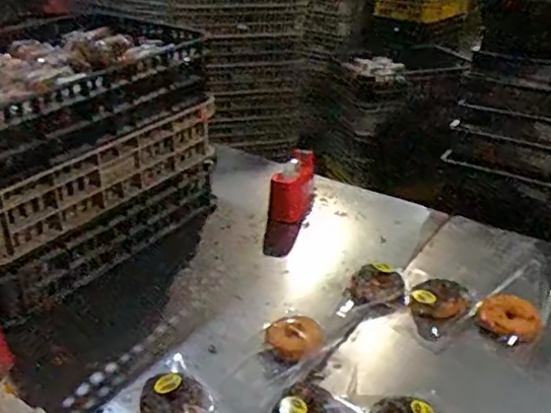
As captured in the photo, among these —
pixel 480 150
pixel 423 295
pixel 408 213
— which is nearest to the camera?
pixel 423 295

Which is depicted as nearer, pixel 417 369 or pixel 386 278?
pixel 417 369

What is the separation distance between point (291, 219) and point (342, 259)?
216mm

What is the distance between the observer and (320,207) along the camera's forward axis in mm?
1420

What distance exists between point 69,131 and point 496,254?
2.936ft

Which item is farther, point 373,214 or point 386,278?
point 373,214

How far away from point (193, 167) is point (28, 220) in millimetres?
403

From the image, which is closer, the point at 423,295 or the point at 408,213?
the point at 423,295

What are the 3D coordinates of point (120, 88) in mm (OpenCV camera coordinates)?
(-291, -220, 1099)

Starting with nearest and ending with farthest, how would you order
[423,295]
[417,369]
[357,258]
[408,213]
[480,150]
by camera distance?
[417,369]
[423,295]
[357,258]
[408,213]
[480,150]

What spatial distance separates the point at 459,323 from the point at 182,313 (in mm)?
490

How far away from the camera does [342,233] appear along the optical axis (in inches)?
50.96

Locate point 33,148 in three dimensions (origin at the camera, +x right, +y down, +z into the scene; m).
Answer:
(-0.412, -0.098, 0.999)

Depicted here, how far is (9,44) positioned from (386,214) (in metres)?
0.89

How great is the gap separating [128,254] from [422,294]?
605 mm

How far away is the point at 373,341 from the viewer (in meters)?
1.03

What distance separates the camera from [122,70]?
1100mm

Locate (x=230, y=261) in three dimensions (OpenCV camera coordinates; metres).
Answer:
(-0.094, 0.115, 1.240)

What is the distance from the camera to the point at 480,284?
1.17 meters

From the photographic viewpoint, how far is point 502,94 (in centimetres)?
157.5

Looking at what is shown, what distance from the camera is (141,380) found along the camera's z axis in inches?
36.41

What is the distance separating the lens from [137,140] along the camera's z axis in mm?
1153

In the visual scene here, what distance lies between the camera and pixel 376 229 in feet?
4.32
